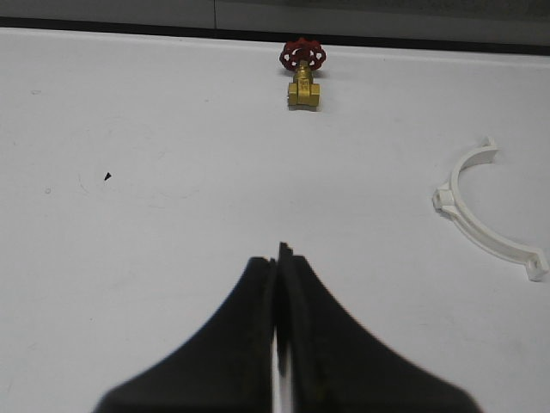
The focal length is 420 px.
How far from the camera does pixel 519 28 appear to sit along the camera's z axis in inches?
20.97

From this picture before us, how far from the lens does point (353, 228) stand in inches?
14.86

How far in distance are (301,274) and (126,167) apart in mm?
330

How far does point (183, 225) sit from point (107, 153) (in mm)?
115

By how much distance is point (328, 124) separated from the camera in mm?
457

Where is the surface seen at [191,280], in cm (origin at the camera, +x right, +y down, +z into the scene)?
(-6.8, 7.4, 33.9)

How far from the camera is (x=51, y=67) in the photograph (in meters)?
0.48

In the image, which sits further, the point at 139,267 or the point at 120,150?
the point at 120,150

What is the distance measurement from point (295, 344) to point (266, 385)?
17 mm

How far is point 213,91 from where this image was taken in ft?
1.56

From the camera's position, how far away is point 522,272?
361 mm

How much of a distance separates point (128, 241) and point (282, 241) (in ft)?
0.43

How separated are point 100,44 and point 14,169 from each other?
20.1 centimetres

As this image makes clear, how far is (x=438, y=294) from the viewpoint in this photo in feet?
1.13

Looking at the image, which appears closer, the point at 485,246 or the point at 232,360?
the point at 232,360

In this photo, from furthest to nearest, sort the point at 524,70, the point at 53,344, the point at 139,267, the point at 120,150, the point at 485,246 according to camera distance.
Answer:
the point at 524,70, the point at 120,150, the point at 485,246, the point at 139,267, the point at 53,344

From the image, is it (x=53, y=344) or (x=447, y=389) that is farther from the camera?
(x=53, y=344)

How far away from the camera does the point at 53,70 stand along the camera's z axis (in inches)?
19.01

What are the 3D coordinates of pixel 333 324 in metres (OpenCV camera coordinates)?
(0.011, 0.027, 0.083)

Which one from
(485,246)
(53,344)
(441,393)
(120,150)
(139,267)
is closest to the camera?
(441,393)

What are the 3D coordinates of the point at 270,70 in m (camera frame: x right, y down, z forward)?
(-0.007, -0.140, 0.506)

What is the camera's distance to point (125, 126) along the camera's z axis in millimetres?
437

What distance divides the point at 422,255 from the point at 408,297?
0.04 meters
